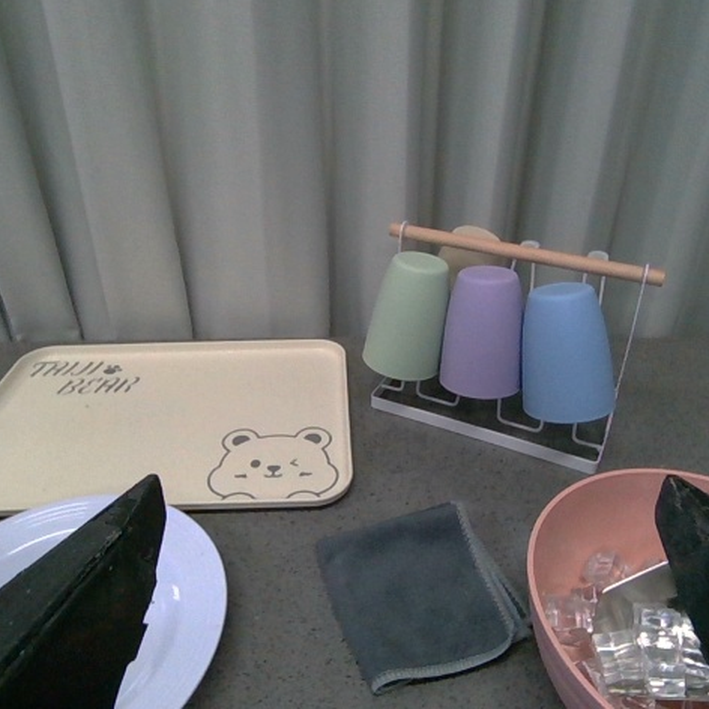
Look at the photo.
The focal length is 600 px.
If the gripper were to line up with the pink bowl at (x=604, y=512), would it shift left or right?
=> Hmm, right.
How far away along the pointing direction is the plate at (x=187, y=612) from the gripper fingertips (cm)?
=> Still 17.7 centimetres.
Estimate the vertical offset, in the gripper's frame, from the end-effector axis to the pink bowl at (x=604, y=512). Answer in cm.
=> It's 22.4 centimetres down in the gripper's frame.
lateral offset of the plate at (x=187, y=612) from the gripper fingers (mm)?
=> Roughly 115 millimetres left.
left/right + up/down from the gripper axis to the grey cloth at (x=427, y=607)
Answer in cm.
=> Go 4.5 centimetres right and 28.8 centimetres down.
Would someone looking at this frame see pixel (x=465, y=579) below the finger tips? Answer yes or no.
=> Yes.
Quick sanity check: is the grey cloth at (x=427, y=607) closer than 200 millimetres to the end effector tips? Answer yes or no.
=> no
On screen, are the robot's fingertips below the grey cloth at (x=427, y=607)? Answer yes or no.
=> No.
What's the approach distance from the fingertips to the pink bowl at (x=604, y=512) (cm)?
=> Around 22.0 centimetres to go.
